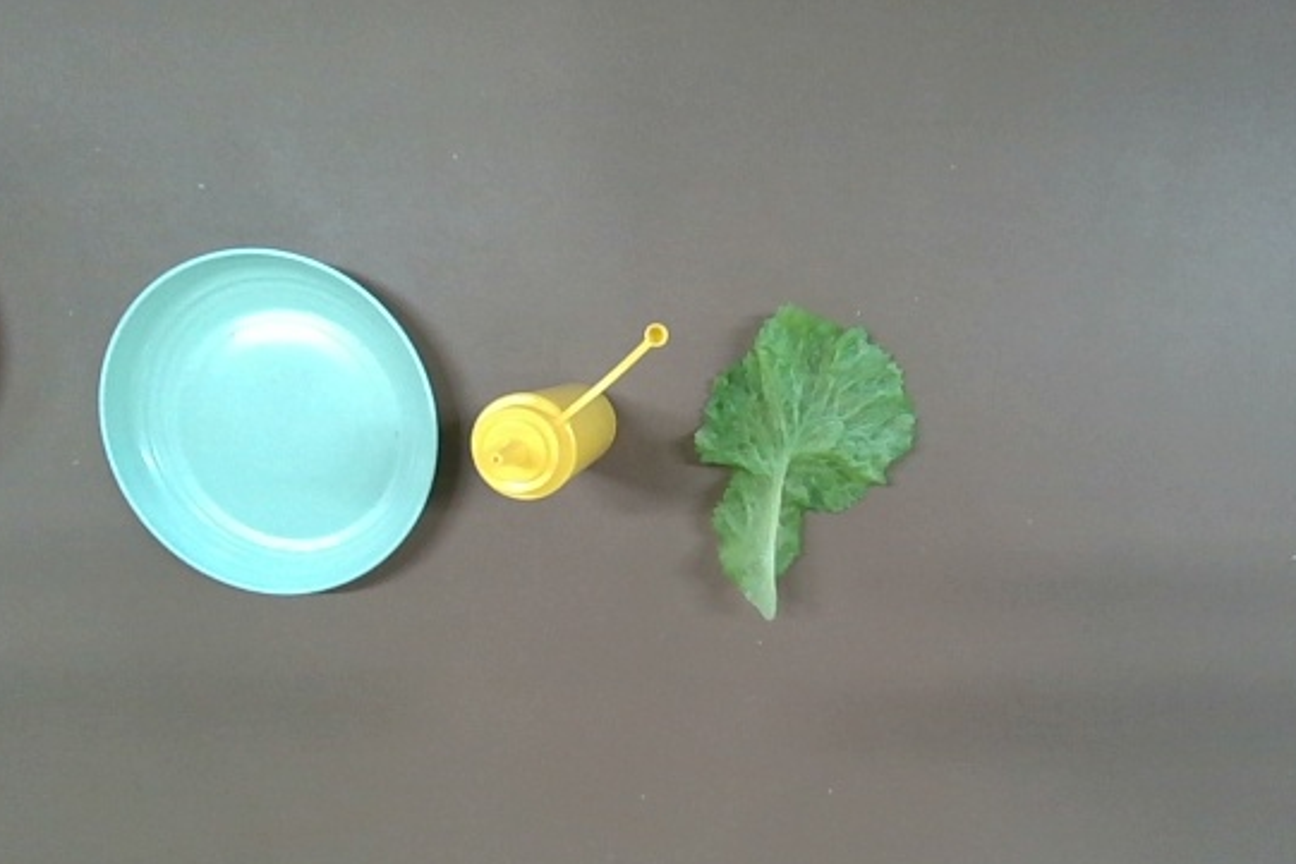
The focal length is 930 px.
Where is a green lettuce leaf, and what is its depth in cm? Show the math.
Location: (808, 422)
Endpoints: (716, 533), (873, 343)
Size in pixels = sqrt((873 - 716)^2 + (533 - 343)^2) = 246 px
Actual size ≈ 14.0 cm
Distance from the camera = focal length * actual size / size in pixels = 930 * 14.0 / 246 = 52.9 cm
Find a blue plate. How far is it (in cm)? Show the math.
Location: (267, 398)
Endpoints: (141, 294), (393, 546)
Size in pixels = sqrt((393 - 141)^2 + (546 - 294)^2) = 356 px
Actual size ≈ 19.7 cm
Distance from the camera = focal length * actual size / size in pixels = 930 * 19.7 / 356 = 51.5 cm
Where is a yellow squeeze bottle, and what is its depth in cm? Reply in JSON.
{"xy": [537, 439], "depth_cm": 39.9}
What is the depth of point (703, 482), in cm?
55.5
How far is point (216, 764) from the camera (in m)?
0.611
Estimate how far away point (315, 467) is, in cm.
55.6
